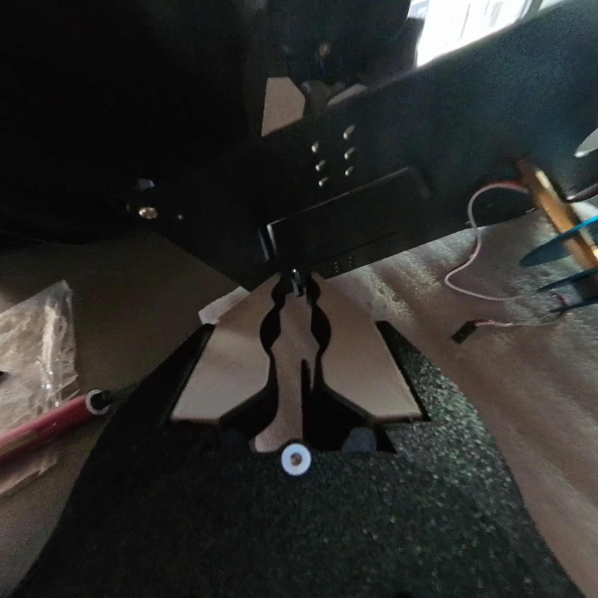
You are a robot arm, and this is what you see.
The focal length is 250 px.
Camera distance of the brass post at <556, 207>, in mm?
105mm
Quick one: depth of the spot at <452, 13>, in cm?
161.4cm
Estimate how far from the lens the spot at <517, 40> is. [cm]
6.5cm
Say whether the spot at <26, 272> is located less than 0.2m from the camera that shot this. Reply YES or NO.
NO
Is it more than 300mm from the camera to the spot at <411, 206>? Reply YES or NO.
NO
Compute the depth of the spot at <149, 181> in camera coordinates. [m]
0.228m
